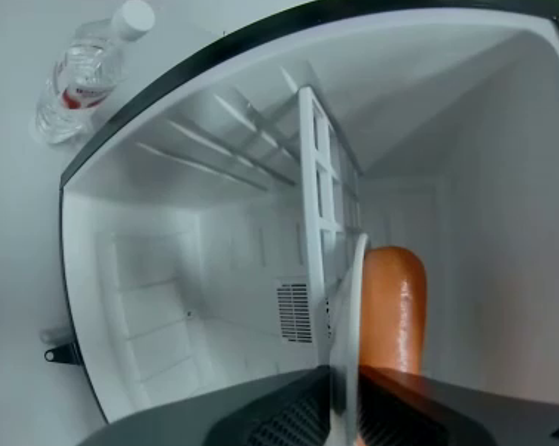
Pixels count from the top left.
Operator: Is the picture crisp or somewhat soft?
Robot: The picture is somewhat soft, with fine details looking a little blurred.
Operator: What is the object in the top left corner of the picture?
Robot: It is a clear plastic bottle with a white cap and a red mark on its label.
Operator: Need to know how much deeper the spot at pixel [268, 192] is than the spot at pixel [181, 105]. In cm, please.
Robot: It's 20.0 cm farther away.
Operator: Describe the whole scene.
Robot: A dark gripper reaches over a white container with a black rim, and a white plate-like item and a smooth, shiny orange object are at its fingers. Inside the container there is a white rack or divider with openings and a dark vent-like grille. A clear plastic bottle lies on the pale surface outside the container.
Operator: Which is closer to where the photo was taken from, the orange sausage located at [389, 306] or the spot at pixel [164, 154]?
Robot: The orange sausage located at [389, 306] is closer to the camera.
